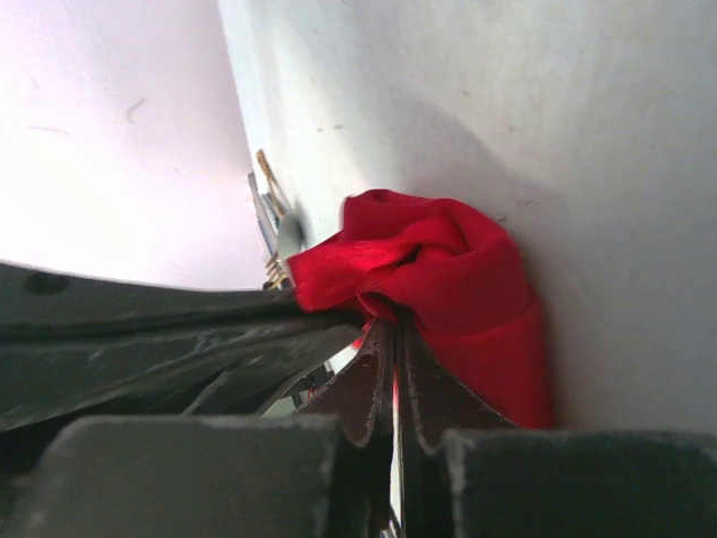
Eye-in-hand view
How far away from the viewer does the wall at pixel (68, 112) sit? A rough figure will do. 583 mm
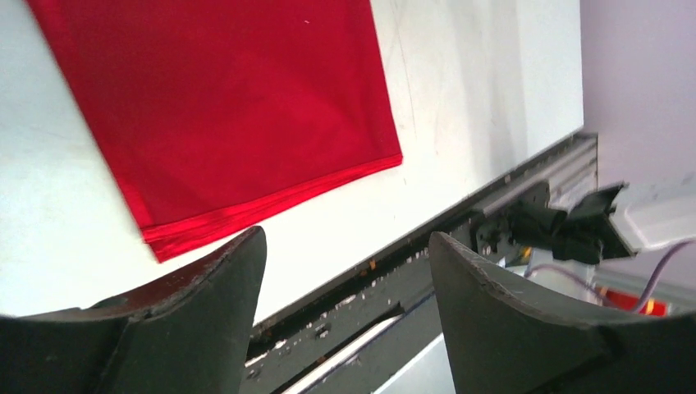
How far away from the viewer does the surface at (601, 29) sit? A rough figure will do. 604 mm
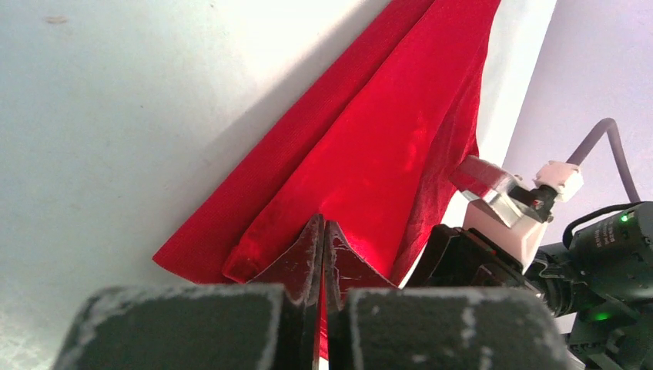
How far away from the viewer does the surface at (131, 25) sit? A rough figure will do. 67 mm
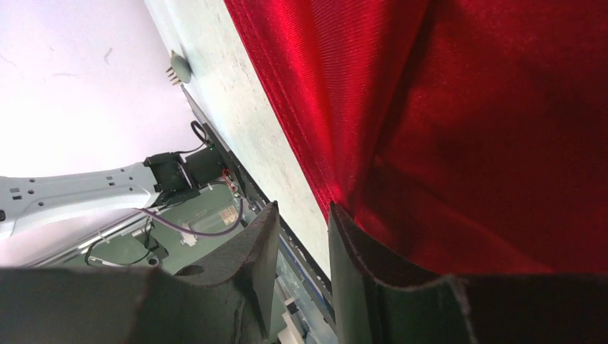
How far away from the viewer does the surface at (115, 208) sit? A rough figure will do. 461 mm
